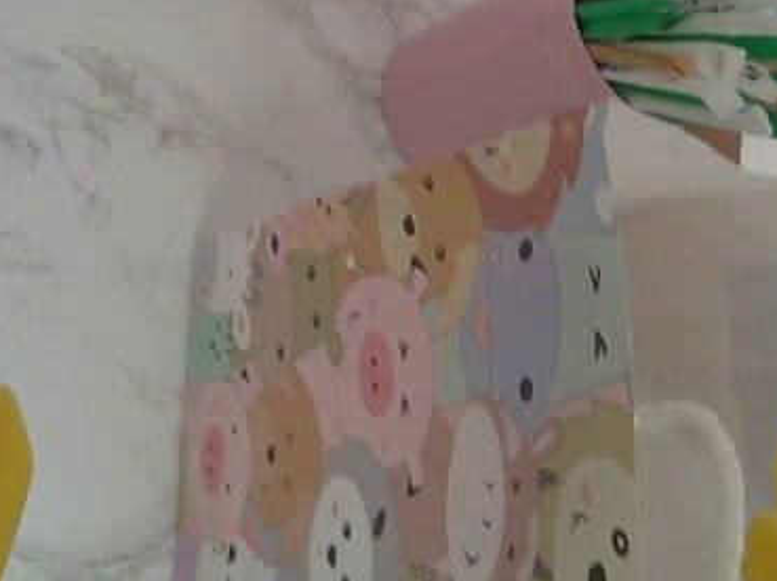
Operator: What is the lateral distance, with direction, from the gripper tips to the pink cylinder? Tell me briefly.
Robot: 4.7 centimetres to the right, approximately.
Operator: By how much should the gripper move forward to bring its tips level with the pink cylinder? Tell me briefly.
Robot: About 31.5 centimetres, forward only.
